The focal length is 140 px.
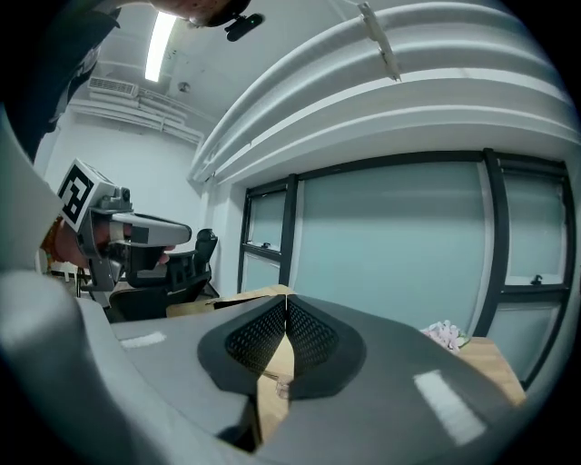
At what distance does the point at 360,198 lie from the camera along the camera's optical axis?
965 millimetres

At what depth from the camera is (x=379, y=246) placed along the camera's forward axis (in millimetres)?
845

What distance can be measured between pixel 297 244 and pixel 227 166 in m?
1.416

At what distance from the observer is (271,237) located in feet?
5.319

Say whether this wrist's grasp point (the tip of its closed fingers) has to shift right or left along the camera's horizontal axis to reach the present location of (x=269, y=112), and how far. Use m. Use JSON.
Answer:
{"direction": "left", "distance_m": 0.128}

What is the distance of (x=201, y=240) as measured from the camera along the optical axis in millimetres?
1532

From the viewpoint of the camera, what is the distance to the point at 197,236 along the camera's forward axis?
1528 mm

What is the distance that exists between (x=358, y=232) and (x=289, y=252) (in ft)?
2.199

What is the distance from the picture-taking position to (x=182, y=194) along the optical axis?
2037mm

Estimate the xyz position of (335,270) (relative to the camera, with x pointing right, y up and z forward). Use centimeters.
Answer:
(38.2, -33.3, 105.9)

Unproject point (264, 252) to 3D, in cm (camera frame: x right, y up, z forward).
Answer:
(-28.4, -26.8, 159.5)

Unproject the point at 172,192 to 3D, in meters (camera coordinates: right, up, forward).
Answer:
(-1.996, 0.640, 1.888)

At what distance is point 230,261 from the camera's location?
1.861m

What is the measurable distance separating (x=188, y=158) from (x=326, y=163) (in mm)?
2456

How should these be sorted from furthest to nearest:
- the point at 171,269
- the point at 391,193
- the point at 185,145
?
the point at 185,145
the point at 391,193
the point at 171,269

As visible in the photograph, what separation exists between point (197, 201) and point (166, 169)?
0.794m

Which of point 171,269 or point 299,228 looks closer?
point 171,269

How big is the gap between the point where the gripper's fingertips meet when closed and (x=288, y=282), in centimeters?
132.8

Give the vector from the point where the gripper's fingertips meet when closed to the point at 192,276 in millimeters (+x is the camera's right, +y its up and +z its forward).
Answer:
(-453, -174, 455)

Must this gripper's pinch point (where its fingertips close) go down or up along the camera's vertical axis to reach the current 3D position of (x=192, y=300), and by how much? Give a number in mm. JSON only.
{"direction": "down", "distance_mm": 352}

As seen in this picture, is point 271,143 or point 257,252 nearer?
point 271,143

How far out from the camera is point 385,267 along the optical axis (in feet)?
2.640

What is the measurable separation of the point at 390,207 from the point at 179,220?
2.865 m

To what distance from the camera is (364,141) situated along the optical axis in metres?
0.704

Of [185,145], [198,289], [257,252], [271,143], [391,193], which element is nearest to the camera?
[198,289]

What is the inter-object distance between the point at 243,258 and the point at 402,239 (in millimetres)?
1891
